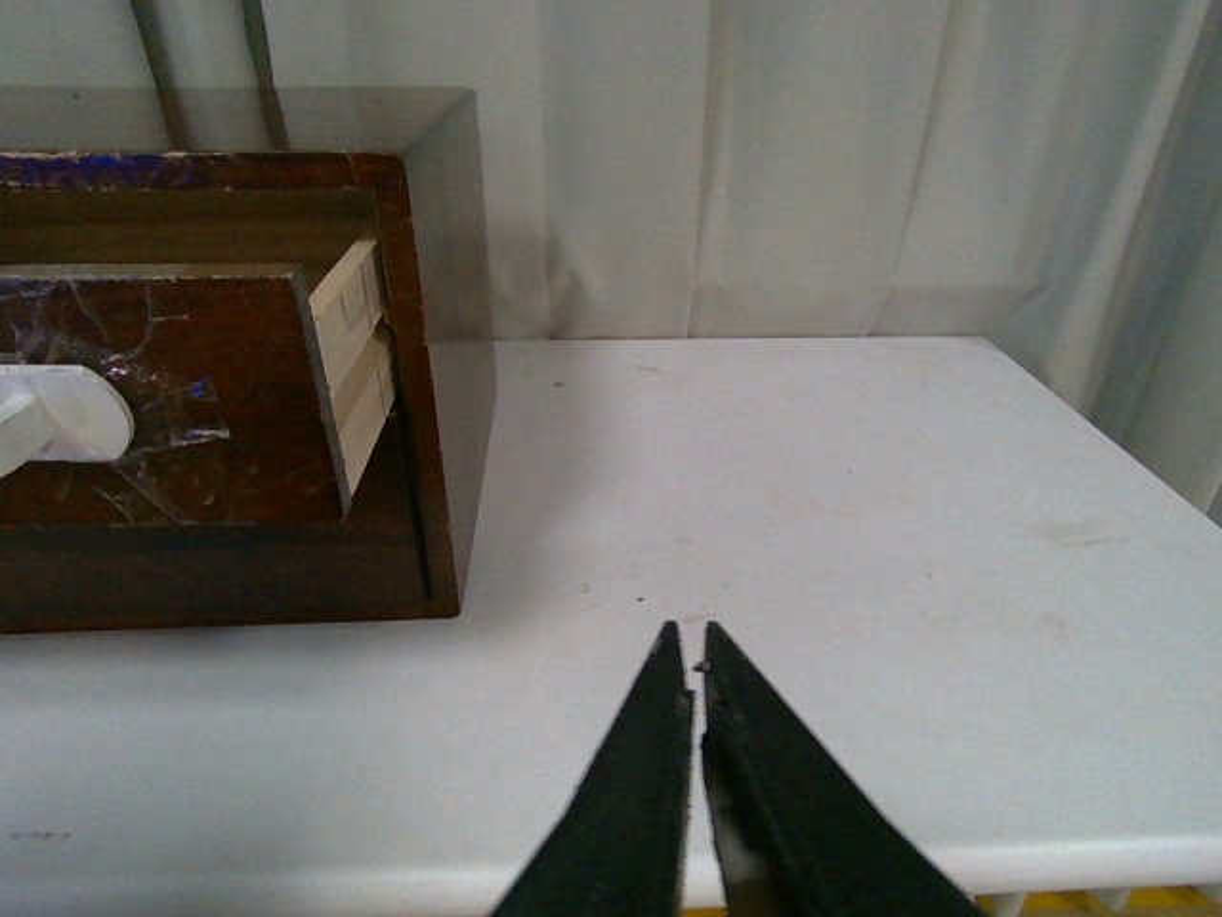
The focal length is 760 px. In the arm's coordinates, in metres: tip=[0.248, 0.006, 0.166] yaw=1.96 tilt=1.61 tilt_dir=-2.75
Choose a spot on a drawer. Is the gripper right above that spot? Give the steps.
Drawer: at (174, 392)
Spot straight below the gripper: below the picture
Gap right in the picture ≈ -0.129 m
Gap up in the picture ≈ 0.115 m
Picture right, in the arm's axes = (cos(yaw), sin(yaw)) = (cos(1.96), sin(1.96)) = (-0.379, 0.925)
Picture up, in the arm's axes = (-sin(yaw), cos(yaw)) = (-0.925, -0.379)
Move = gap right × picture right + gap up × picture up = -0.129 × (-0.379, 0.925) + 0.115 × (-0.925, -0.379) = (-0.057, -0.163) m
Goal = tip + move = (0.248, 0.006) + (-0.057, -0.163) = (0.191, -0.157) m
Distance to move = √((-0.057)² + (-0.163)²) = 0.173 m
Lined up (within 0.02 m)? 0.173 ≥ 0.02, so no
